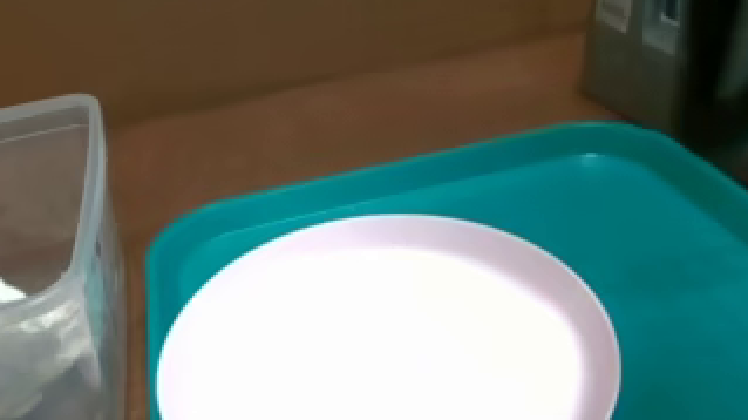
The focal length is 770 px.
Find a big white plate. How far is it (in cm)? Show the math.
Pixel: (390, 362)
Edges: (158, 382), (617, 382)
Apparent span = 617 - 158 = 459 px
Physical span ≈ 18.0 cm
Distance from the camera = focal length · physical span / apparent span = 770 · 18.0 / 459 = 30.2 cm
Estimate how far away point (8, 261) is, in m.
0.44
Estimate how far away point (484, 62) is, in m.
0.61
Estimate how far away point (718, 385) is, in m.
0.30
